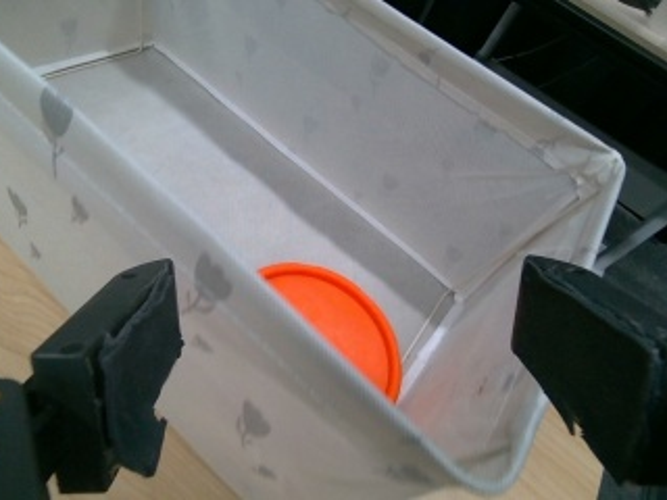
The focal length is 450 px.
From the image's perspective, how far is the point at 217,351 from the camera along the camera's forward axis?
18.7cm

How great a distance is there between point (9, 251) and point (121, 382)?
0.332m

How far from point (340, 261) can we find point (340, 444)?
0.263 m

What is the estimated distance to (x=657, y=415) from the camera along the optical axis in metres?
0.067

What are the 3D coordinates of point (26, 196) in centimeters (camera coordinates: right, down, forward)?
(-16.7, -2.9, 23.6)

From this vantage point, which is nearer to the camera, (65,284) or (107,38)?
(65,284)

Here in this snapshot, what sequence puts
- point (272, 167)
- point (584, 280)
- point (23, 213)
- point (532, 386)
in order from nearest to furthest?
1. point (584, 280)
2. point (532, 386)
3. point (23, 213)
4. point (272, 167)

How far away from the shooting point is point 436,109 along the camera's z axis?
376mm

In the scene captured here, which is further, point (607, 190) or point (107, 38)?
point (107, 38)

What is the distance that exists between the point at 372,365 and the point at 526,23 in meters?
1.531

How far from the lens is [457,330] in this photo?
389 millimetres

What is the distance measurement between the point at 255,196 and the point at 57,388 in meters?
0.384

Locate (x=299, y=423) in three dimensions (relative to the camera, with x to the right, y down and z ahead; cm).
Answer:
(-1.4, 6.9, 18.0)

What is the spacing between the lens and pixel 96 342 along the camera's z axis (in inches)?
2.52

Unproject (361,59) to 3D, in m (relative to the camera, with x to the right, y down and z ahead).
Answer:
(0.024, -0.164, 0.390)

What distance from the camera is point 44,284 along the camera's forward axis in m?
0.311

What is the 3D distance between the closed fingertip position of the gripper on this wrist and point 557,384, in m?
0.050

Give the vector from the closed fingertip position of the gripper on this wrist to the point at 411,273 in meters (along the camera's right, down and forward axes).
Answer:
(0.072, 0.017, 0.333)

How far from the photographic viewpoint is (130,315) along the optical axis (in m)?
0.073

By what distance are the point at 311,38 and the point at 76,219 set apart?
286 millimetres

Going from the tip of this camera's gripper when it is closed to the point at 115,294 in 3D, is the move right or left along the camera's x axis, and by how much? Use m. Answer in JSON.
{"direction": "left", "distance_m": 0.041}

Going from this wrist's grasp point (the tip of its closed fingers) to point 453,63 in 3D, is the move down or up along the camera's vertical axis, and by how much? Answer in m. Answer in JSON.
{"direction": "up", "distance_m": 0.148}

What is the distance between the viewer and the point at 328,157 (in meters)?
0.465

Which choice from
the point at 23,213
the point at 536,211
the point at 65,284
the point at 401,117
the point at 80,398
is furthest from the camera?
the point at 401,117

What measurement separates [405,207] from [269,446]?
286 mm

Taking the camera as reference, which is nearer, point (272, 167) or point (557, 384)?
point (557, 384)

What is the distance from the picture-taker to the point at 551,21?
0.902 meters
